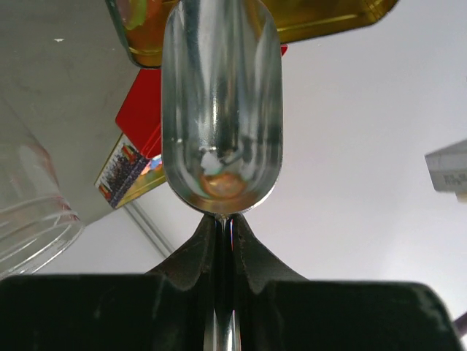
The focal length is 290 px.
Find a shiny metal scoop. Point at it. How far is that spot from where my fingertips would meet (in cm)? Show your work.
Where the fingertips would meet: pixel (226, 216), depth ≈ 14.9 cm
Shiny metal scoop: pixel (222, 69), depth ≈ 11.3 cm
Ahead = object depth - fingertip depth = 11.3 - 14.9 = -3.6 cm
Right of the fingertips ≈ 0.0 cm
Down from the fingertips ≈ -6.3 cm
Distance = sqrt(ahead^2 + right^2 + down^2) = sqrt((-3.6)^2 + 0.0^2 + (-6.3)^2) = 7.3 cm
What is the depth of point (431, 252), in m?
0.521
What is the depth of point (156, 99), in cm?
30.5
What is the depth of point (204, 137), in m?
0.119
